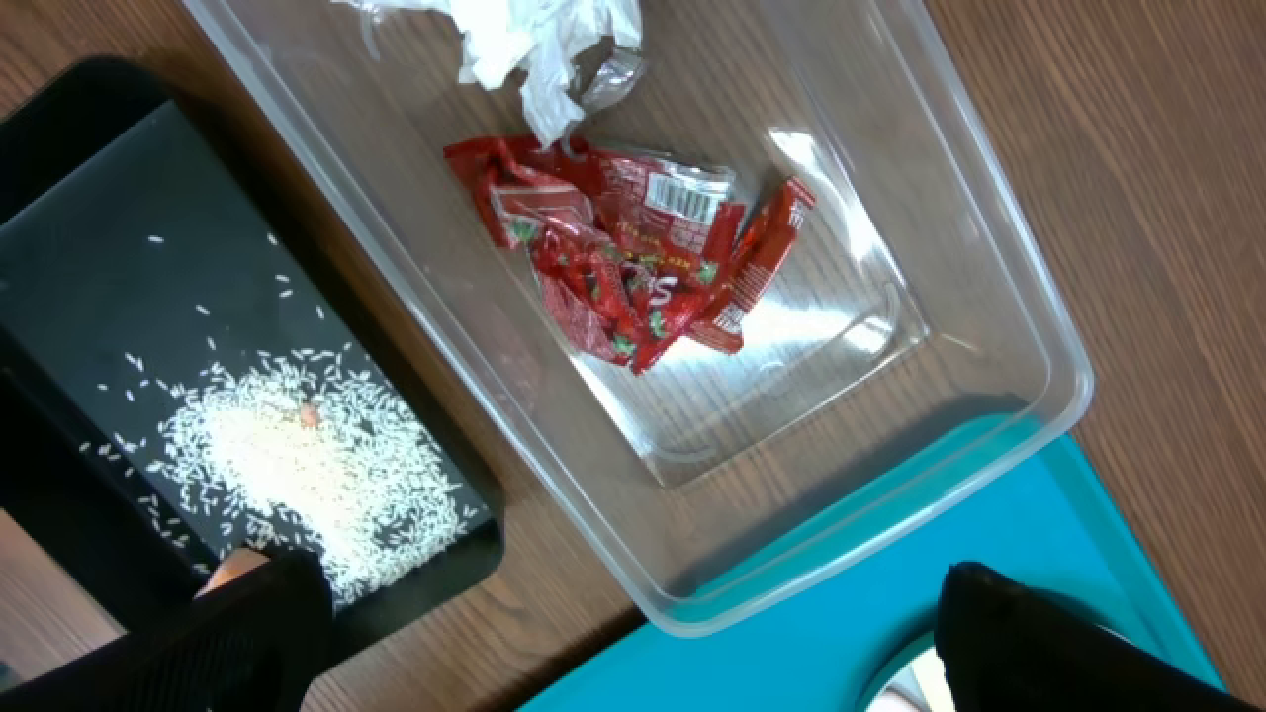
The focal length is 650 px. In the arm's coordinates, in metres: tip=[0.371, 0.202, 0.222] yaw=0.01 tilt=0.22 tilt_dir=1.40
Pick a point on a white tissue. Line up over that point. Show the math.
White tissue: pixel (521, 32)
Going straight down, the gripper lands at: (614, 325)
Gap right in the image ≈ -0.036 m
Gap up in the image ≈ 0.116 m
Image right, in the arm's axes = (cos(yaw), sin(yaw)) = (cos(0.01), sin(0.01)) = (1.000, 0.010)
Image up, in the arm's axes = (-sin(yaw), cos(yaw)) = (-0.010, 1.000)
Move = gap right × image right + gap up × image up = -0.036 × (1.000, 0.010) + 0.116 × (-0.010, 1.000) = (-0.037, 0.116) m
Goal = tip + move = (0.371, 0.202) + (-0.037, 0.116) = (0.334, 0.318) m
Distance to move = √((-0.037)² + 0.116²) = 0.122 m
Lined up before moving (within 0.02 m)? 0.122 ≥ 0.02, so no
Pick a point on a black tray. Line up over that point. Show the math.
Black tray: pixel (139, 238)
Going straight down, the gripper lands at: (614, 325)
Gap right in the image ≈ -0.224 m
Gap up in the image ≈ 0.036 m
Image right, in the arm's axes = (cos(yaw), sin(yaw)) = (cos(0.01), sin(0.01)) = (1.000, 0.010)
Image up, in the arm's axes = (-sin(yaw), cos(yaw)) = (-0.010, 1.000)
Move = gap right × image right + gap up × image up = -0.224 × (1.000, 0.010) + 0.036 × (-0.010, 1.000) = (-0.224, 0.034) m
Goal = tip + move = (0.371, 0.202) + (-0.224, 0.034) = (0.147, 0.236) m
Distance to move = √((-0.224)² + 0.034²) = 0.227 m
Lined up before moving (within 0.02 m)? 0.227 ≥ 0.02, so no
